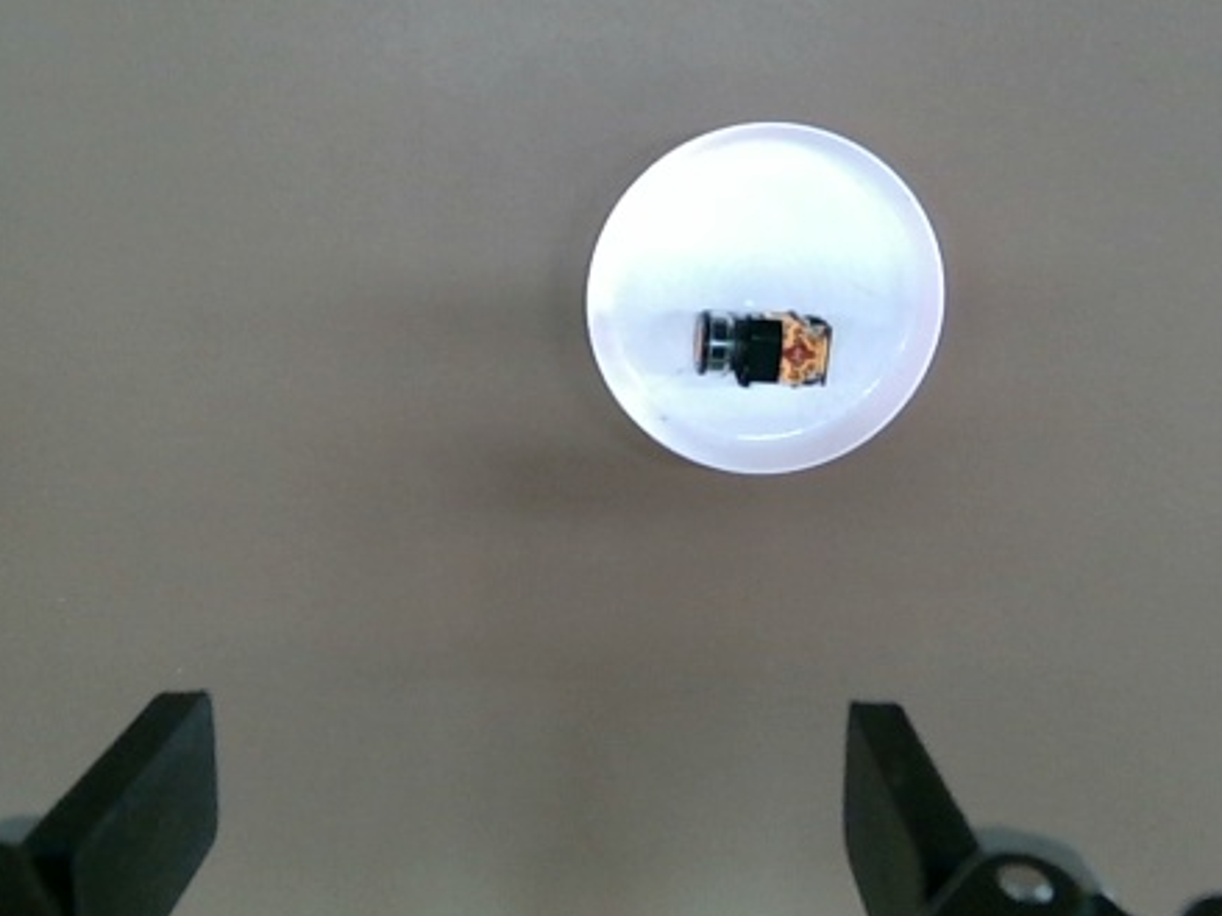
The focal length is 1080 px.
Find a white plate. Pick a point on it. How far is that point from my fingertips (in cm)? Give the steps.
Where the fingertips would meet: pixel (539, 728), depth ≈ 16.4 cm
White plate: pixel (761, 218), depth ≈ 56.7 cm
Ahead = object depth - fingertip depth = 56.7 - 16.4 = 40.3 cm
Right of the fingertips ≈ 9.0 cm
Down from the fingertips ≈ -12.1 cm
Straight-line distance = √(ahead² + right² + down²) = √(40.3² + 9.0² + (-12.1)²) = 43.0 cm
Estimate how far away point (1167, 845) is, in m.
0.641
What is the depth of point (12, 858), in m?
0.109
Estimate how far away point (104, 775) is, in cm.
12.5
